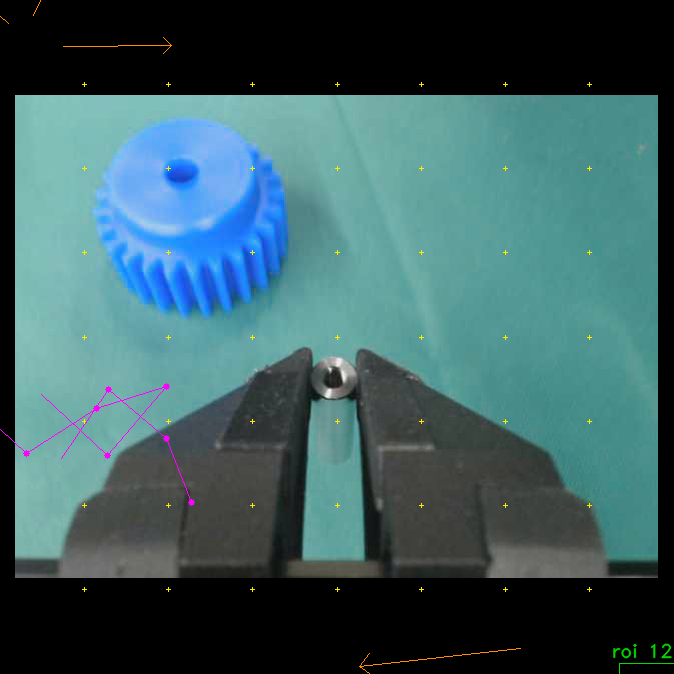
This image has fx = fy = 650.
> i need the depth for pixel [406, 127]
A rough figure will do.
0.33 m
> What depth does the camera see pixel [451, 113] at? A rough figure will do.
0.34 m
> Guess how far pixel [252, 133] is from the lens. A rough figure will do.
0.33 m
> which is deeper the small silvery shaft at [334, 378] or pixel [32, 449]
pixel [32, 449]
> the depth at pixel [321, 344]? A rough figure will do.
0.27 m
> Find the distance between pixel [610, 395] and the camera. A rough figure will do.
0.26 m
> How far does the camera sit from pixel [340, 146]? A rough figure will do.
0.33 m
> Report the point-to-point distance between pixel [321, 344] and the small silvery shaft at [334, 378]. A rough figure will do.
0.12 m
